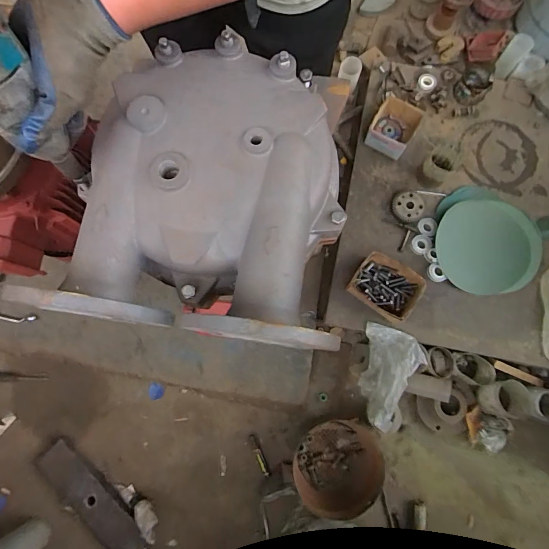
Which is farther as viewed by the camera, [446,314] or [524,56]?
[524,56]

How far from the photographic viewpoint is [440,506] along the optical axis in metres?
1.062

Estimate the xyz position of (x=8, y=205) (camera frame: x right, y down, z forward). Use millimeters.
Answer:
(-556, -144, 735)

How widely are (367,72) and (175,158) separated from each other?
1.047 m

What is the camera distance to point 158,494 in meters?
1.029

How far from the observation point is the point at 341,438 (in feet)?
3.442

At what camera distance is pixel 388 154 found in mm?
1062

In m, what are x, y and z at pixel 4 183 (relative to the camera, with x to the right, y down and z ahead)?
(-0.507, -0.170, 0.659)

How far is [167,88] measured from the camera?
0.430 m

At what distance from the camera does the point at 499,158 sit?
1125mm

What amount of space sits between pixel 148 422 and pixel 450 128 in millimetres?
1305

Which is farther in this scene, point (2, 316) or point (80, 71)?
point (2, 316)

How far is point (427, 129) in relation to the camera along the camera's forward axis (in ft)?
3.648

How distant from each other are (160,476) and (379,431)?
2.170ft

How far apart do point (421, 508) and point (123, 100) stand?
1244 mm

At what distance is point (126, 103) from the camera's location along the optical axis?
429mm

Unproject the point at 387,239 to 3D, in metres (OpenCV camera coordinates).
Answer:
(0.337, -0.104, 1.052)

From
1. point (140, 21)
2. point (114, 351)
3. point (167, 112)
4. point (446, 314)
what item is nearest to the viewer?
point (140, 21)

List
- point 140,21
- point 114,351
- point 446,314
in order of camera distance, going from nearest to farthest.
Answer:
point 140,21, point 446,314, point 114,351

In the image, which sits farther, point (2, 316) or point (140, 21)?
point (2, 316)

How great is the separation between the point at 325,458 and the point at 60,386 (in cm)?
83.5

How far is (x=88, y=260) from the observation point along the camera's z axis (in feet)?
1.285

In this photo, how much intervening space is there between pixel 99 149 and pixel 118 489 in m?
0.999
